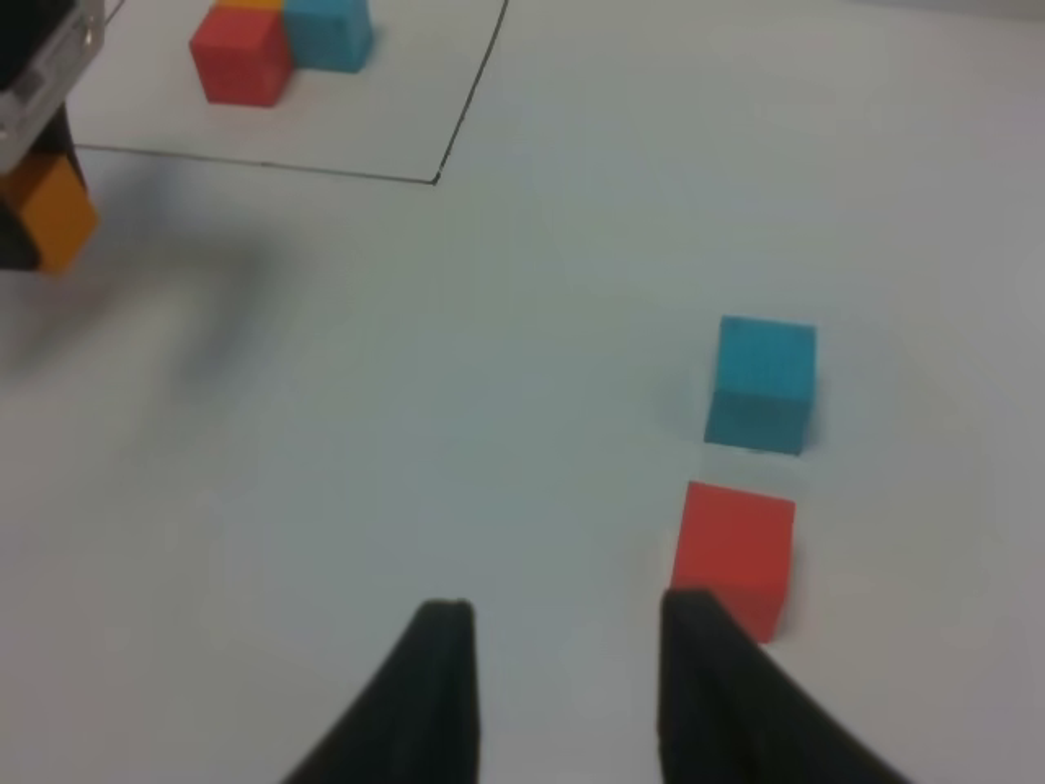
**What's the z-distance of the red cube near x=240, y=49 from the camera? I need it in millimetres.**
542 mm

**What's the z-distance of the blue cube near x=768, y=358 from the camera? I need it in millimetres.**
410 mm

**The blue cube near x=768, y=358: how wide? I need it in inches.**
1.5 in

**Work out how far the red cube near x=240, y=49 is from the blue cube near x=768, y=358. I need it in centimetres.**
33.6 cm

